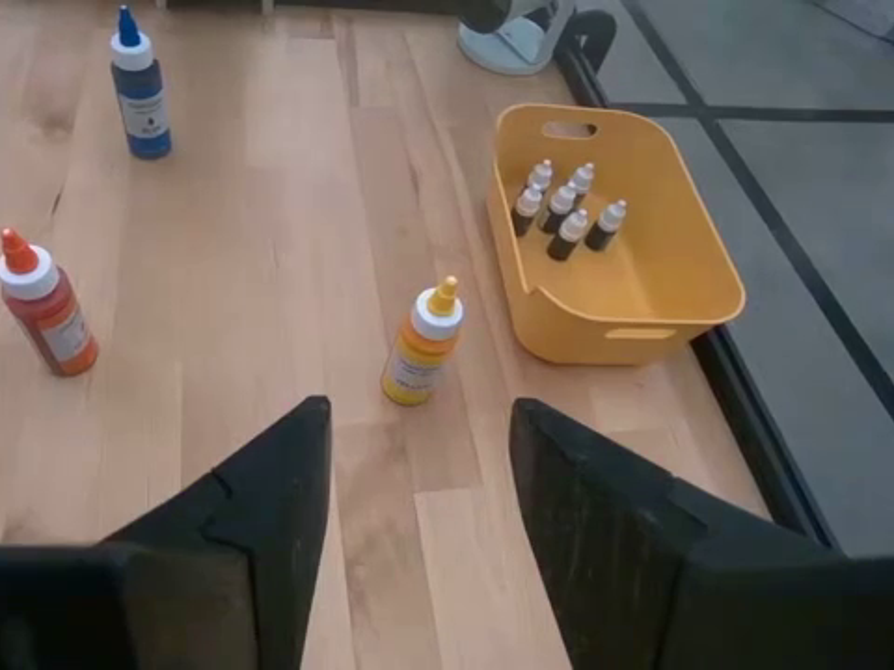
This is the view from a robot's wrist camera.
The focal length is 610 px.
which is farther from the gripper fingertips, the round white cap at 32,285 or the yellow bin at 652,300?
yellow bin
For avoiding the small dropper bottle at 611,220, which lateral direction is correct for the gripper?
left
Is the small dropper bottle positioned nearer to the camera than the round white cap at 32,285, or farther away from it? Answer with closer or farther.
farther
